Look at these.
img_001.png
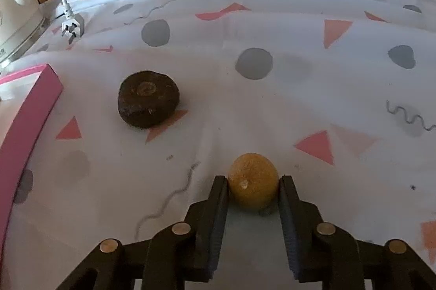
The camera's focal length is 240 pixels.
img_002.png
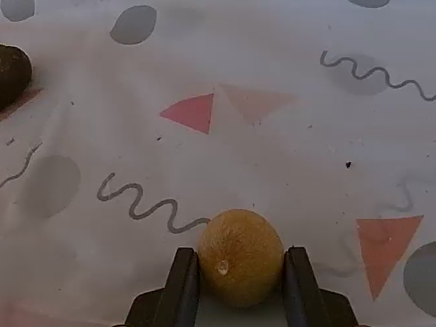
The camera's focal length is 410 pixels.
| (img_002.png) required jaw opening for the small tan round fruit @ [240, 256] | 25 mm. |
